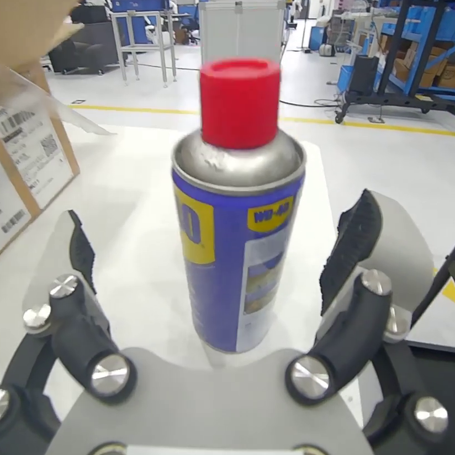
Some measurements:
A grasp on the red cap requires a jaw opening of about 2.9 centimeters.
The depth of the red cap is 9.4 centimeters.
